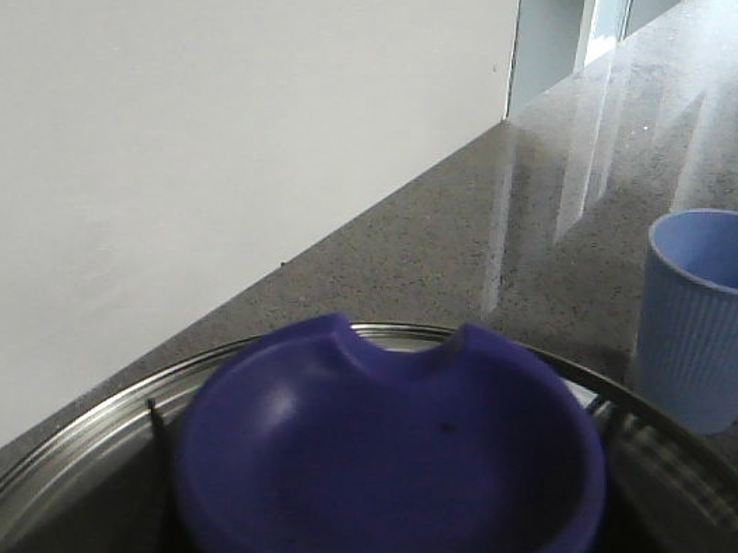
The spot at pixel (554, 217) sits 583 mm from the camera.
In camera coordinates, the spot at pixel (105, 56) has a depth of 343 mm.
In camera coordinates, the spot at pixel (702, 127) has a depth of 736 mm.
